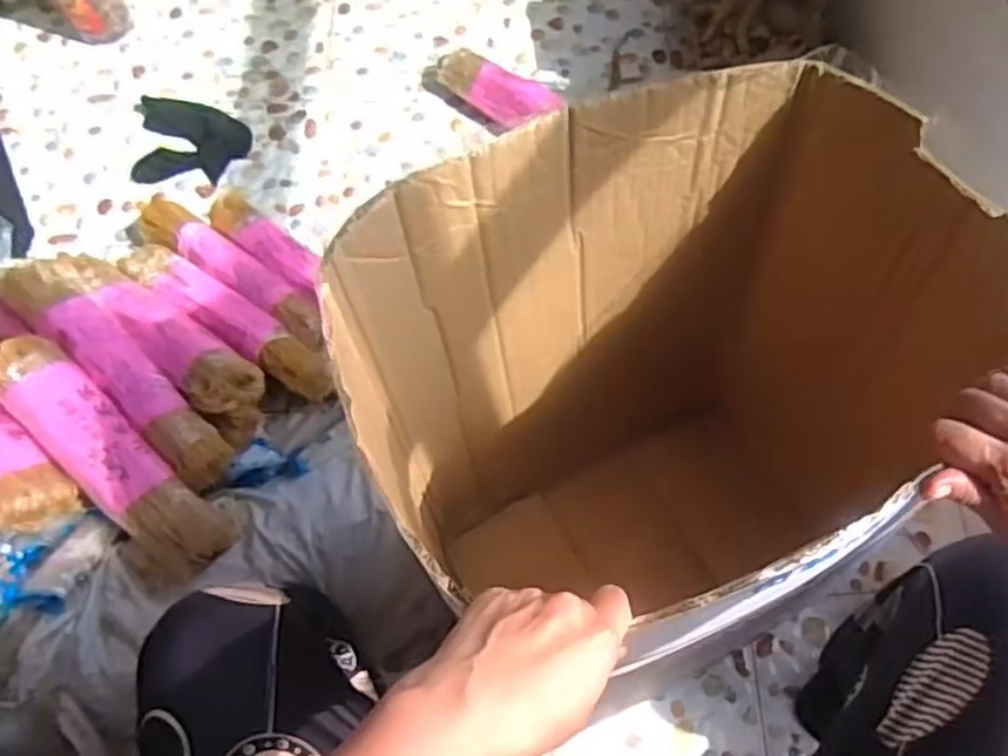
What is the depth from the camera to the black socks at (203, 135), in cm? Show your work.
Edges: (145, 130), (251, 130)
True span parallel to the image plane: about 17.3 cm
Span in the image = 251 - 145 = 106 px
Focal length: about 800 px
Depth = focal length * true span / span in the image = 800 * 17.3 / 106 = 130.6 cm
